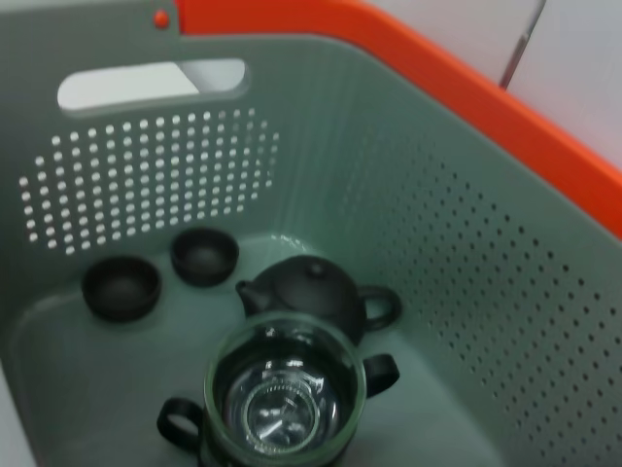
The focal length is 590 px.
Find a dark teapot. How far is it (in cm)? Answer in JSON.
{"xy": [309, 284], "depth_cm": 37.8}
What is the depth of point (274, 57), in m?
0.363
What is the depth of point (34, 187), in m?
0.328
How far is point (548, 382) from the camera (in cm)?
33.1
